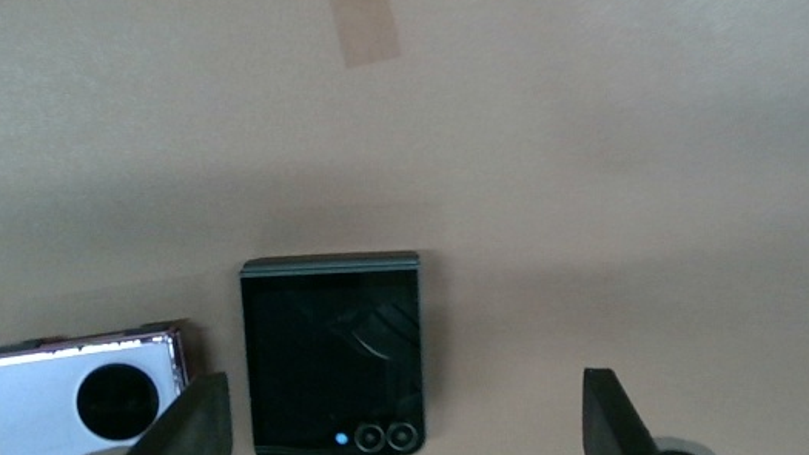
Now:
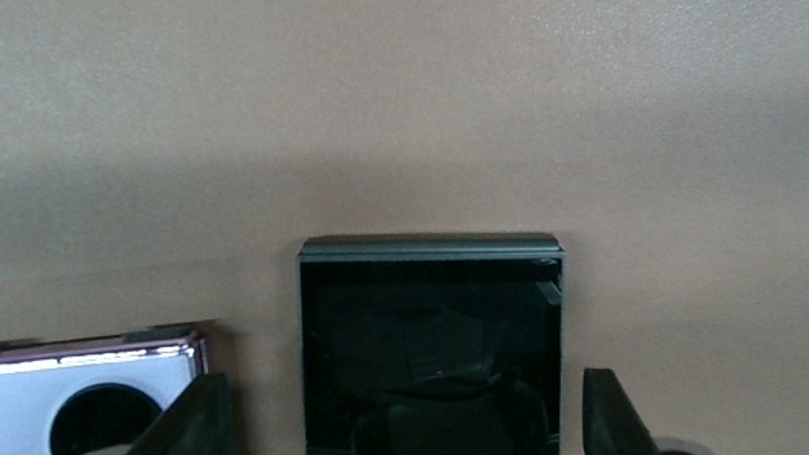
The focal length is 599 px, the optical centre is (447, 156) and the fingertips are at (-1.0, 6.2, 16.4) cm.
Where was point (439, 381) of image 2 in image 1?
[339, 354]
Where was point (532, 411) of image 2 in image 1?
[403, 371]
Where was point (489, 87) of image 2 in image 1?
[370, 151]
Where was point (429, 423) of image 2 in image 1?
[333, 383]
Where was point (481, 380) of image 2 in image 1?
[368, 352]
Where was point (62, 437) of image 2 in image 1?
[85, 401]
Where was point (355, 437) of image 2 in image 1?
[283, 396]
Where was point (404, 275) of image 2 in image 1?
[312, 283]
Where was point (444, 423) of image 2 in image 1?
[344, 383]
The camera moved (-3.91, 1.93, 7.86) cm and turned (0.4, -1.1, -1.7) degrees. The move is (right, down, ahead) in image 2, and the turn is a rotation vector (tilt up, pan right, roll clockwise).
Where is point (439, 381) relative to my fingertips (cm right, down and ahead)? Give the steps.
Same point in image 1: (339, 354)
Lens distortion: small
Corrected for the turn = (339, 354) rotated by (-0.4, 1.1, 1.7) degrees = (345, 355)
Disparity in x = 345 - 439 = -94 px
Pixels from centre = 345 - 447 = -102 px
Depth = (focal length * move right - pixels from centre * move ahead) / disparity = (599 * (-3.91) - (-102) * 7.86) / (-94) = (-2342.09 - (-801.72)) / (-94) = -1540.37 / (-94) = 16.4 cm
Right of the camera = (x - centre x) * depth / focal length = (439 - 447) * 16.4 / 599 = -0.2 cm
Down from the camera = (y - centre y) * depth / focal length = (381 - 156) * 16.4 / 599 = 6.2 cm
From the fingertips = (right, down, depth) - fingertips = (-0.2, 6.2, 16.4) - (-1.0, 6.2, 16.4) = (0.8, 0.0, 0.0) cm
Would the fingertips close on that exact spot? yes
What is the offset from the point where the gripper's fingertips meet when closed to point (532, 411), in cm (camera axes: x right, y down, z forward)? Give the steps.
Same point in image 1: (403, 371)
Lens distortion: small
Corrected for the turn = (403, 371) rotated by (-0.4, 1.1, 1.7) degrees = (408, 374)
Disparity in x = 408 - 532 = -124 px
Pixels from centre = 408 - 447 = -39 px
Depth = (focal length * move right - pixels from centre * move ahead) / disparity = (599 * (-3.91) - (-39) * 7.86) / (-124) = (-2342.09 - (-306.54)) / (-124) = -2035.55 / (-124) = 16.4 cm
Right of the camera = (x - centre x) * depth / focal length = (532 - 447) * 16.4 / 599 = 2.3 cm
Down from the camera = (y - centre y) * depth / focal length = (411 - 156) * 16.4 / 599 = 7.0 cm
From the fingertips = (right, down, depth) - fingertips = (2.3, 7.0, 16.4) - (-1.0, 6.2, 16.4) = (3.3, 0.8, 0.0) cm
Would the fingertips close on that exact spot? maybe
